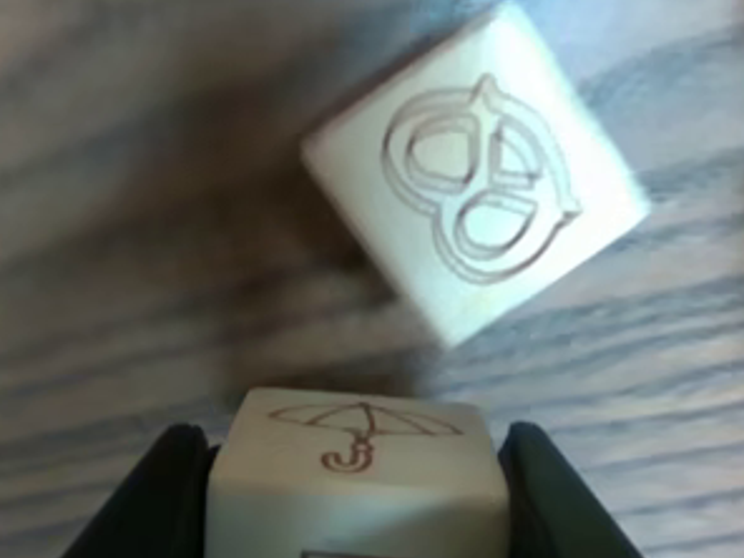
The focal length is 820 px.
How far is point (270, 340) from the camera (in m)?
0.13
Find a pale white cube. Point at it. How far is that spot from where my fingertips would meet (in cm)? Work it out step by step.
Where the fingertips would meet: pixel (323, 474), depth ≈ 9.5 cm
Pale white cube: pixel (466, 167), depth ≈ 9.4 cm
Ahead = object depth - fingertip depth = 9.4 - 9.5 = -0.1 cm
Right of the fingertips ≈ 1.6 cm
Down from the fingertips ≈ -3.6 cm
Total distance = √(ahead² + right² + down²) = √((-0.1)² + 1.6² + (-3.6)²) = 3.9 cm
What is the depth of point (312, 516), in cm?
7.7
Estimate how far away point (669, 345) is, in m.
0.13
